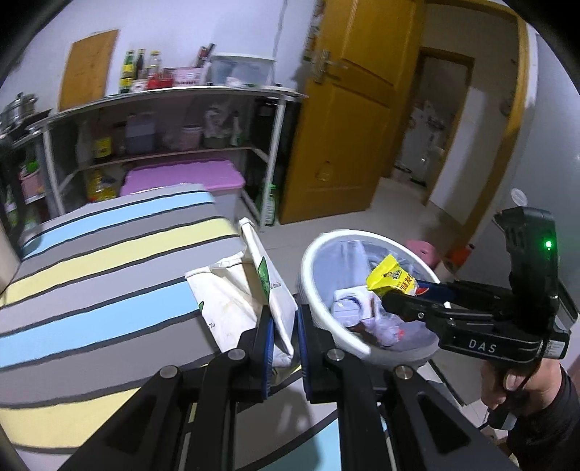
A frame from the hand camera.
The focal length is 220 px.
Which one is deeper in the image, the point at (459,217) or the point at (417,156)?
A) the point at (417,156)
B) the point at (459,217)
A
Which one is deeper in the image, the point at (231,148) or the point at (325,438)?
A) the point at (325,438)
B) the point at (231,148)
B
Which one is deeper in the image, the point at (468,209) or the point at (211,160)?
A) the point at (211,160)
B) the point at (468,209)
B
What depth does the camera see the point at (170,112) at?
A) 43.3cm
B) 185.2cm
C) 89.6cm
D) 20.9cm
C
Next, the distance between the point at (468,209) and the point at (417,156).
A) 146.8cm
B) 280.8cm
A
